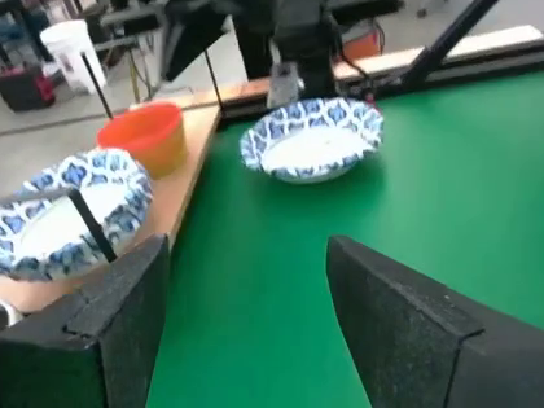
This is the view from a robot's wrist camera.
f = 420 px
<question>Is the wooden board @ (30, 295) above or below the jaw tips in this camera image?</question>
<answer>Below</answer>
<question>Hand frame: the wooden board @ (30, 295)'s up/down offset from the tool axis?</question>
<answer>Down: 197 mm</answer>
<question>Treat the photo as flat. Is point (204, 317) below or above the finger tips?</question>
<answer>Below</answer>
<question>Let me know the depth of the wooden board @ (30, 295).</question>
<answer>417 mm</answer>
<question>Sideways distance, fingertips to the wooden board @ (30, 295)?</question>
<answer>Left: 191 mm</answer>
